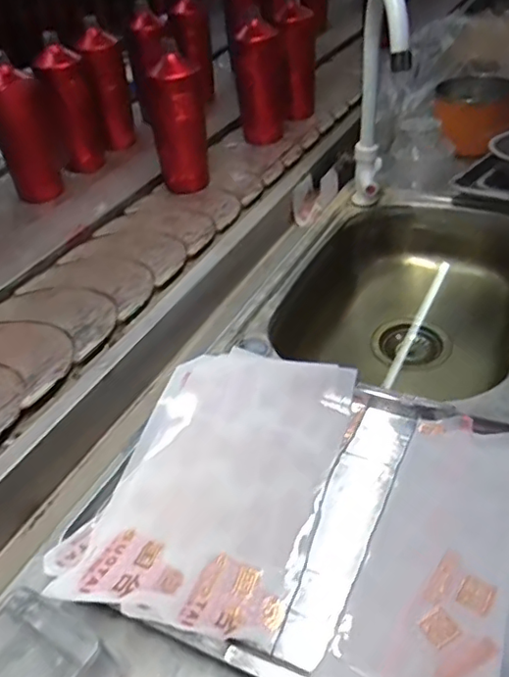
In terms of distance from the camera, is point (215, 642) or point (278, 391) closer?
point (215, 642)

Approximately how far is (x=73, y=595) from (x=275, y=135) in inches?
35.06

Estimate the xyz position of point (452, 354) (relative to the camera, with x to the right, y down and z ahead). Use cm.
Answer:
(27.3, 2.2, 78.8)

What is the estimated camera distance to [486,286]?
2.633 ft

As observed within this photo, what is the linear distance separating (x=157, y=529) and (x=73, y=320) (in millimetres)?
308

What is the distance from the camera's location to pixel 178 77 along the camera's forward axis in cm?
83.6

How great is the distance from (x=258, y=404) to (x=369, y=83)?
48.1cm

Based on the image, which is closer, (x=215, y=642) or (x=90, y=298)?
(x=215, y=642)

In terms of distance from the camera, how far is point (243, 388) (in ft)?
1.968

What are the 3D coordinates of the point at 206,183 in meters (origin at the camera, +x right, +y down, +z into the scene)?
(-0.078, -0.251, 0.948)

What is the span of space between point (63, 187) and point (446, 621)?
34.40 inches

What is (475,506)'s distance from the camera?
0.476 m

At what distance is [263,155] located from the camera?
1015 mm

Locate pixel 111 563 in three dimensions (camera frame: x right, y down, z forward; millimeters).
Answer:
(-114, 180, 459)

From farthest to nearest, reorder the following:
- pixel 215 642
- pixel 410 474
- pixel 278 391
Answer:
1. pixel 278 391
2. pixel 410 474
3. pixel 215 642

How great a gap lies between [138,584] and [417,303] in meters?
0.553

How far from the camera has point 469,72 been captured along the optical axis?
1012 millimetres

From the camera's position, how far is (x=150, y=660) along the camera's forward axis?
1.339 ft

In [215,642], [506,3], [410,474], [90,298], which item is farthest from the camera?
[506,3]

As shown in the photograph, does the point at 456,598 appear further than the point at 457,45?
No

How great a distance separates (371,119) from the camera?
0.826 m

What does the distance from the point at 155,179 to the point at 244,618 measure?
2.327 ft

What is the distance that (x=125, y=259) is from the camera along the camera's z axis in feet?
2.629
